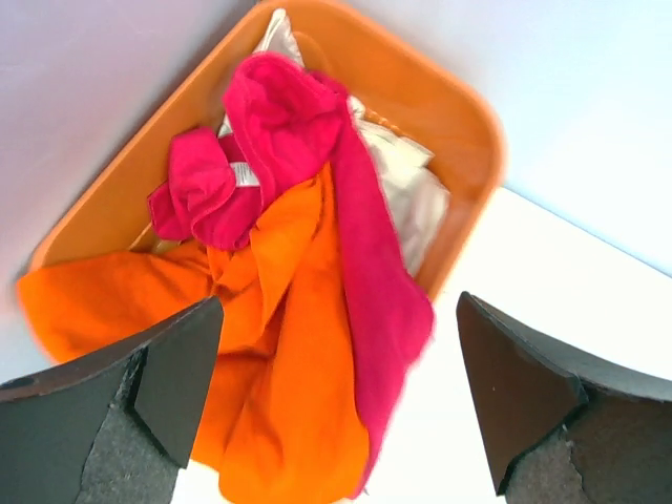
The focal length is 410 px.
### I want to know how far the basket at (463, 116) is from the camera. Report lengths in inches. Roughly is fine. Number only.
16

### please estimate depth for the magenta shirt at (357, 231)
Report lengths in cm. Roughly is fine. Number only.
38

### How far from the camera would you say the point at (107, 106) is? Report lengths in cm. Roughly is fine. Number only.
29

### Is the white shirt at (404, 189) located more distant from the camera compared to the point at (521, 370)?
Yep

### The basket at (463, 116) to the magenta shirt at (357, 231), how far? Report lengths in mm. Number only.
165

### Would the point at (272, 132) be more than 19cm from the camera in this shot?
Yep

